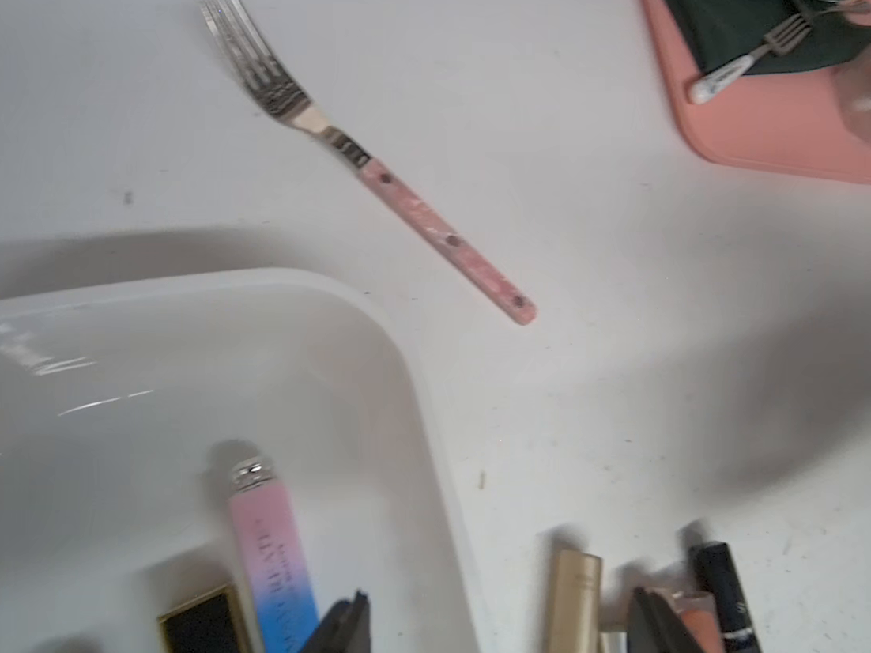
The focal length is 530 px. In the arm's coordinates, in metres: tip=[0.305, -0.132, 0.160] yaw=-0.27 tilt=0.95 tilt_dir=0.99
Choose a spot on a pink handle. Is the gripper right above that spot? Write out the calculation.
Pink handle: at (391, 190)
Spot straight below the gripper: (363, 590)
Error right in the picture ≈ -0.005 m, after correcting for the viewing angle (in raw pixels, the point is right of the landing spot)
Error up in the picture ≈ 0.175 m
Picture right, in the arm's axes = (cos(yaw), sin(yaw)) = (cos(-0.27), sin(-0.27)) = (0.964, -0.267)
Picture up, in the arm's axes = (-sin(yaw), cos(yaw)) = (0.267, 0.964)
Move = error right × picture right + error up × picture up = -0.005 × (0.964, -0.267) + 0.175 × (0.267, 0.964) = (0.042, 0.170) m
Goal = tip + move = (0.305, -0.132) + (0.042, 0.170) = (0.347, 0.038) m
Distance to move = √(0.042² + 0.170²) = 0.175 m
Lined up (within 0.02 m)? 0.175 ≥ 0.02, so no
